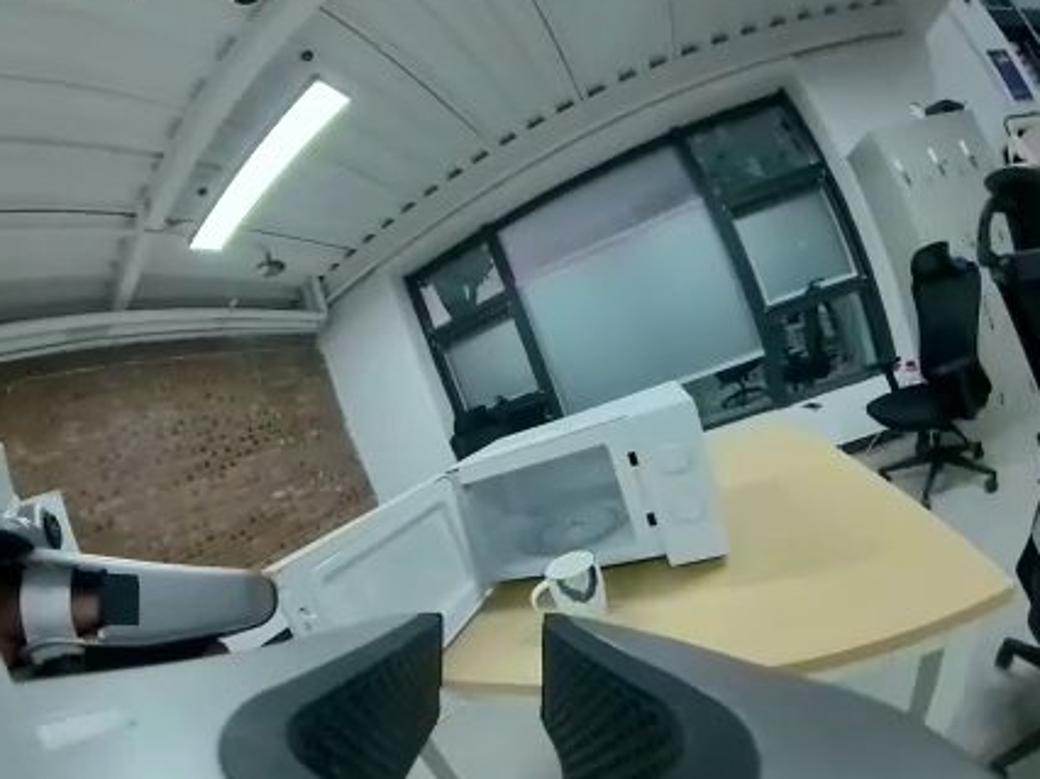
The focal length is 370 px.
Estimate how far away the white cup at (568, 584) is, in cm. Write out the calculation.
Real span: about 8.7 cm
Endpoints: (540, 584), (604, 584)
Span in pixels = 604 - 540 = 64 px
Distance = focal length * real span / span in pixels = 370 * 8.7 / 64 = 50.3 cm
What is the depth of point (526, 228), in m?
2.795
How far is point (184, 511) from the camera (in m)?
2.207
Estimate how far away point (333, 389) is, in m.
3.650
